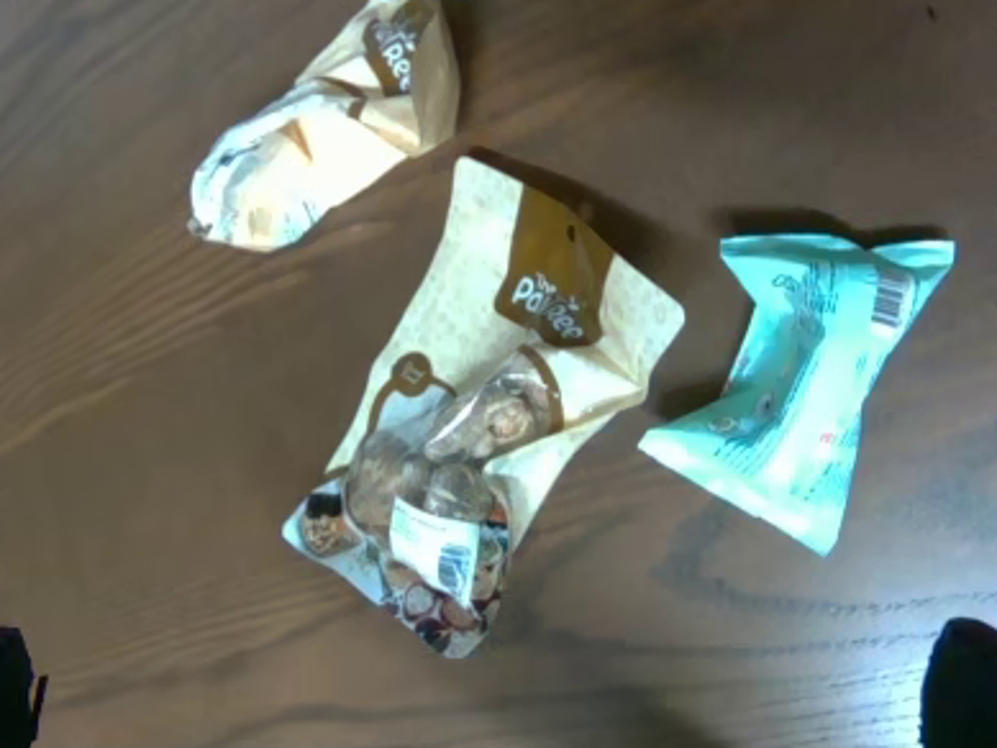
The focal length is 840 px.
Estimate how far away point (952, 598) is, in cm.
32.9
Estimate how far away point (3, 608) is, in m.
0.62
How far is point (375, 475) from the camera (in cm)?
42.6
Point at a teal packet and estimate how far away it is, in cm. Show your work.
Position in the image: (765, 447)
Endpoints: (733, 501), (842, 241)
Apparent size = √((842 − 733)² + (501 − 241)²) = 282 px
Physical size ≈ 11.0 cm
Distance = focal length × physical size ÷ apparent size = 840 × 11.0 ÷ 282 = 32.8 cm
